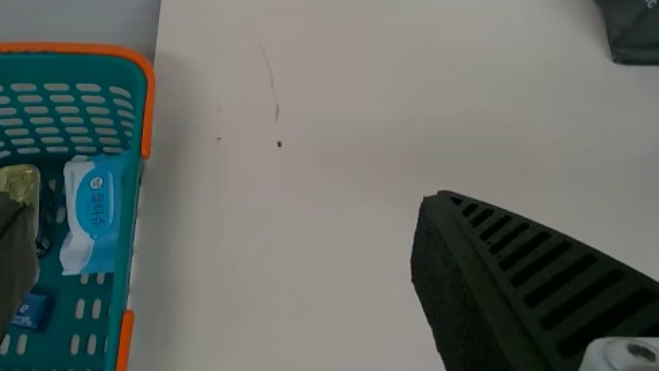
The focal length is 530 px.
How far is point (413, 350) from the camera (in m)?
0.420
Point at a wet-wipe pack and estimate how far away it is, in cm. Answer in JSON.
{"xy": [93, 181], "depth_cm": 58.1}
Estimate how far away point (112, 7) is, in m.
0.645
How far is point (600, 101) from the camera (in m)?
0.531
